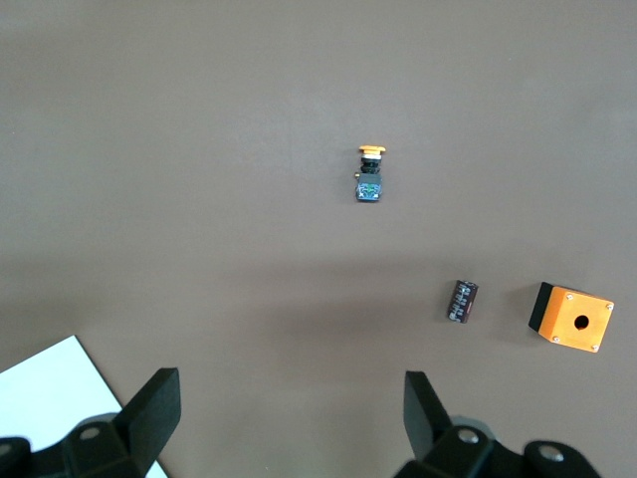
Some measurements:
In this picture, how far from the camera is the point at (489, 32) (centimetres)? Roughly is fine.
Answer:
Approx. 56 centimetres
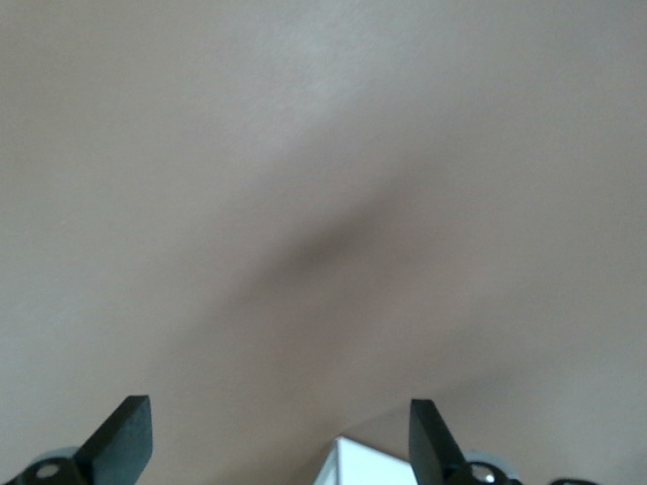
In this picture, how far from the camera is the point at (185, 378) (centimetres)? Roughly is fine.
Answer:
Approx. 44 centimetres
